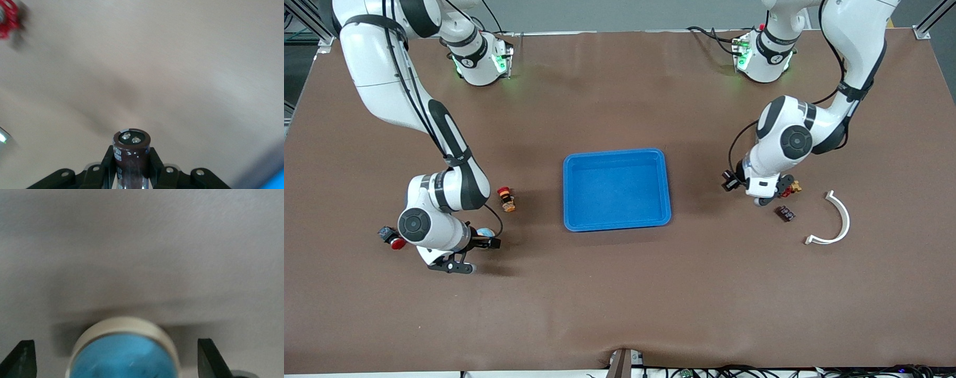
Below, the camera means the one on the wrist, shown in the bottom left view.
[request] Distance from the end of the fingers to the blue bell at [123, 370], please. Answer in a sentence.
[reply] The blue bell at [123, 370] is located 3.9 cm from the end effector's fingertips.
